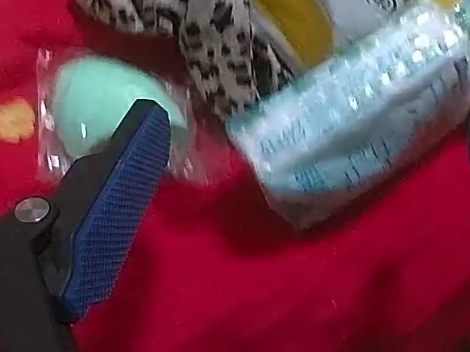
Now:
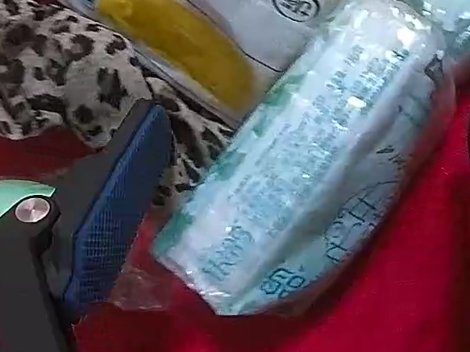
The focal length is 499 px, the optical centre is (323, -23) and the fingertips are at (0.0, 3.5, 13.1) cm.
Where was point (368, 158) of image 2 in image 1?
[398, 110]
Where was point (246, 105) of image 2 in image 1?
[320, 56]
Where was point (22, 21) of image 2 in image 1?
out of view
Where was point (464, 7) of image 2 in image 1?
out of view
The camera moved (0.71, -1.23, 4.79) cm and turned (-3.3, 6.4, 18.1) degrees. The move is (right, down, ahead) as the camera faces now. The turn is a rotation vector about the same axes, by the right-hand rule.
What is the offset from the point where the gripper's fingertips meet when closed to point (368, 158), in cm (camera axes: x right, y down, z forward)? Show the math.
Match in image 1: (398, 110)
Lens distortion: small
Without the rotation = (398, 110) rotated by (3.3, -6.4, -18.1) degrees = (374, 58)
Disparity in y = 58 − 158 = -100 px
Pixels from centre = 58 − (-23) = 81 px
Depth = (focal length × move down − pixels from centre × move ahead) ÷ disparity = (499 × (-1.23) − 81 × 4.79) ÷ (-100) = (-613.77 − 387.99) ÷ (-100) = -1001.76 ÷ (-100) = 10.0 cm
Right of the camera ≈ 1.0 cm
Down from the camera ≈ 3.8 cm
From the fingertips = (right, down, depth) − fingertips = (1.0, 3.8, 10.0) − (0.0, 3.5, 13.1) = (1.0, 0.3, -3.1) cm
Between the fingers? maybe
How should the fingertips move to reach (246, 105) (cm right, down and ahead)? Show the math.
Match in image 1: (320, 56)
Lens distortion: small
Without the rotation = (320, 56) rotated by (3.3, -6.4, -18.1) degrees = (285, 33)
Disparity in y = 33 − 105 = -72 px
Pixels from centre = 33 − (-23) = 56 px
Depth = (focal length × move down − pixels from centre × move ahead) ÷ disparity = (499 × (-1.23) − 56 × 4.79) ÷ (-72) = (-613.77 − 268.24) ÷ (-72) = -882.01 ÷ (-72) = 12.3 cm
Right of the camera = (x − centre x) × depth ÷ focal length = (246 − 323) × 12.3 ÷ 499 = -1.9 cm
Down from the camera = (y − centre y) × depth ÷ focal length = (105 − (-23)) × 12.3 ÷ 499 = 3.2 cm
From the fingertips = (right, down, depth) − fingertips = (-1.9, 3.2, 12.3) − (0.0, 3.5, 13.1) = (-1.9, -0.3, -0.8) cm
Between the fingers? yes
